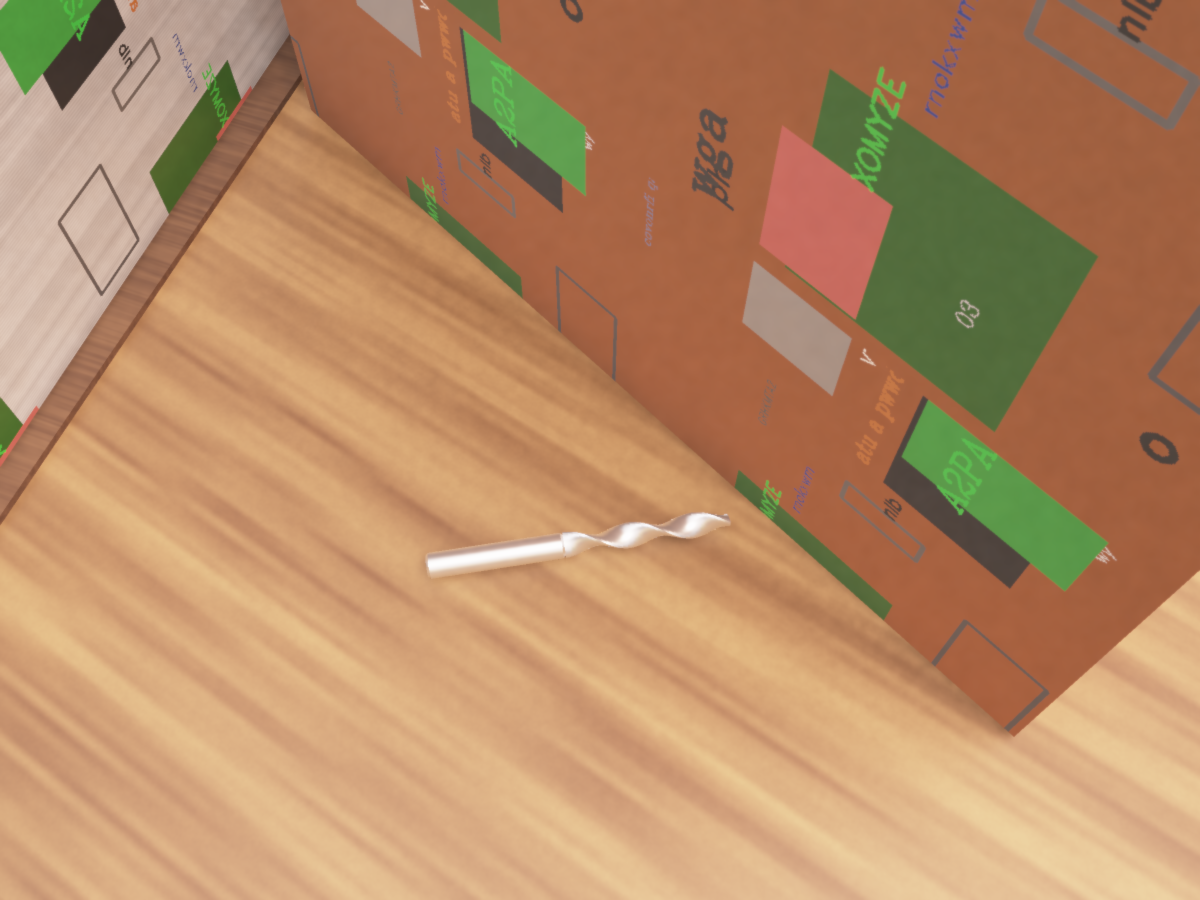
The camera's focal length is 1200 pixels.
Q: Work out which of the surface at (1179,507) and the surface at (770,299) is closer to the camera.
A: surface at (1179,507)
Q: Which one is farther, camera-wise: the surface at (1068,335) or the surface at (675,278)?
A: surface at (675,278)
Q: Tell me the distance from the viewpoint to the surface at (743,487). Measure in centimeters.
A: 23.5
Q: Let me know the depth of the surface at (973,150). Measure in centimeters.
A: 13.4
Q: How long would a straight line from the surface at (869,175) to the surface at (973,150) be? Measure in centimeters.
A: 1.8
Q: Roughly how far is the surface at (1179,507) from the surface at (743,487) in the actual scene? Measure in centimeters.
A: 9.9
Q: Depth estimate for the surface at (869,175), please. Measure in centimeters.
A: 14.9
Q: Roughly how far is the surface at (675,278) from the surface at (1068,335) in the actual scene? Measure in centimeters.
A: 7.7
